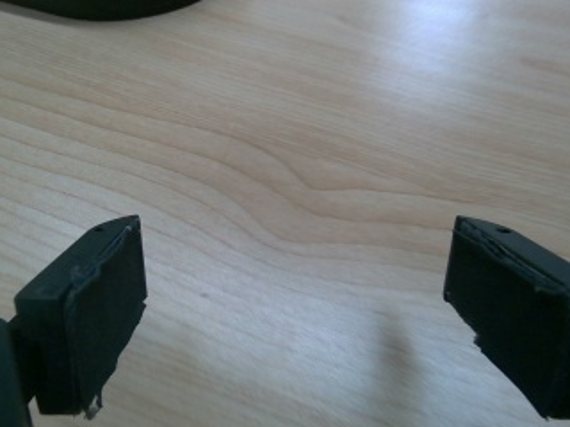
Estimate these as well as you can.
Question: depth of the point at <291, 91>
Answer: about 7 in

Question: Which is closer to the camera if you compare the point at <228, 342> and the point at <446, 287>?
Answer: the point at <446, 287>

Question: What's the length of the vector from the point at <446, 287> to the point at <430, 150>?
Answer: about 3 in

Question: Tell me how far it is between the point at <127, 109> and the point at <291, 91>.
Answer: about 3 in

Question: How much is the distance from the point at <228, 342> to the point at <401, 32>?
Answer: about 7 in

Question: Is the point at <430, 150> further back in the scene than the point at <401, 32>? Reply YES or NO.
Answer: NO

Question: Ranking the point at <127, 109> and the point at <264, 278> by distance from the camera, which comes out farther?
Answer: the point at <127, 109>

